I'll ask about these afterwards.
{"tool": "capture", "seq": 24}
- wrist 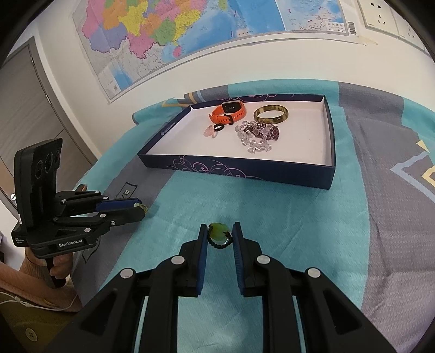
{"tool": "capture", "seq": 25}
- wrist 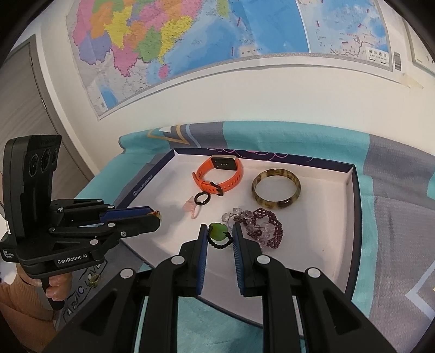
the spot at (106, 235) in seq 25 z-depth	110 millimetres
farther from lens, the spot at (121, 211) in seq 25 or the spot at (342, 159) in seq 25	the spot at (342, 159) in seq 25
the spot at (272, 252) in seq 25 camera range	147 millimetres
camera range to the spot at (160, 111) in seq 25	361 millimetres
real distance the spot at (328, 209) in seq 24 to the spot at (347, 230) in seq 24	28 millimetres
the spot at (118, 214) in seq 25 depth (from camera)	148 millimetres
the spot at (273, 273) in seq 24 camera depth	67 millimetres
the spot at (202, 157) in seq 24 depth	193 millimetres
